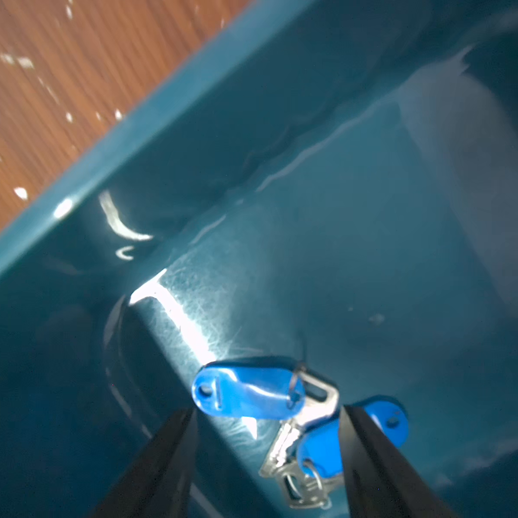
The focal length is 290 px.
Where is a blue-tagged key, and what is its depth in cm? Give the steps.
Pixel: (232, 391)
Edges: (191, 387), (305, 396)
Apparent size = sqrt((305 - 191)**2 + (396 - 387)**2) = 114 px
Physical size ~ 4.9 cm
Depth = focal length * physical size / apparent size = 290 * 4.9 / 114 = 12.5 cm
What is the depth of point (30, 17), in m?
0.12
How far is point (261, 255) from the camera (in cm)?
11.9
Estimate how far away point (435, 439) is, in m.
0.12
